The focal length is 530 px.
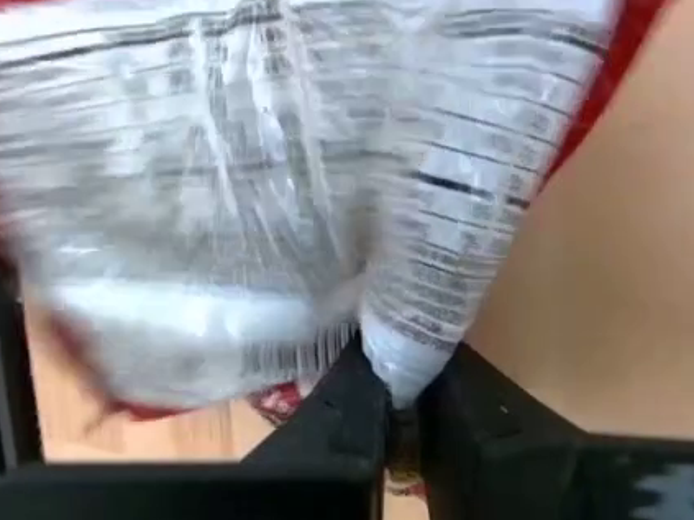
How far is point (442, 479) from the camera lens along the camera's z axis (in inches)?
2.93

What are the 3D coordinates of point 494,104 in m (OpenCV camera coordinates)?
(0.022, -0.023, 0.078)

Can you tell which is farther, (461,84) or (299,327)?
(299,327)

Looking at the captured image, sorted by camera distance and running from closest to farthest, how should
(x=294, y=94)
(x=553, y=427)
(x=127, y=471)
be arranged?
(x=127, y=471) → (x=553, y=427) → (x=294, y=94)

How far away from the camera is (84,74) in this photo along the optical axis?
9.7 centimetres

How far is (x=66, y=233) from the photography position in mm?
110

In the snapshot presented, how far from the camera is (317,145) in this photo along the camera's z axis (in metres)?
0.089

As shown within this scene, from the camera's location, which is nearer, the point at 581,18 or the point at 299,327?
the point at 581,18

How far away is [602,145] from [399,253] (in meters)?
0.050

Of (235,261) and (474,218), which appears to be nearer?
(474,218)

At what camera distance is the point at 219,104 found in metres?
0.093

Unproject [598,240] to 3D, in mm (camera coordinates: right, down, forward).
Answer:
(50, -4, 106)

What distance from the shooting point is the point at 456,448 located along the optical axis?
0.220 feet

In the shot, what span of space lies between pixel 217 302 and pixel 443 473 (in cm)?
5.6

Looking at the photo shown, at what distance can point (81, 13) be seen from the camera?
94mm

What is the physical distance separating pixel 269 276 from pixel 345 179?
0.084 ft

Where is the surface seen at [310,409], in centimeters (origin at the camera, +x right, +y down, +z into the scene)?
(-0.5, 1.9, 6.9)

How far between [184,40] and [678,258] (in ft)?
0.325

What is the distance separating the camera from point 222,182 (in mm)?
97

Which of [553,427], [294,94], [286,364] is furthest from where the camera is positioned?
[286,364]

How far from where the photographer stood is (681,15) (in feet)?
0.311

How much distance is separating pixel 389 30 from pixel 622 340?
75 millimetres

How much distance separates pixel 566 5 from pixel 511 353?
0.071 m
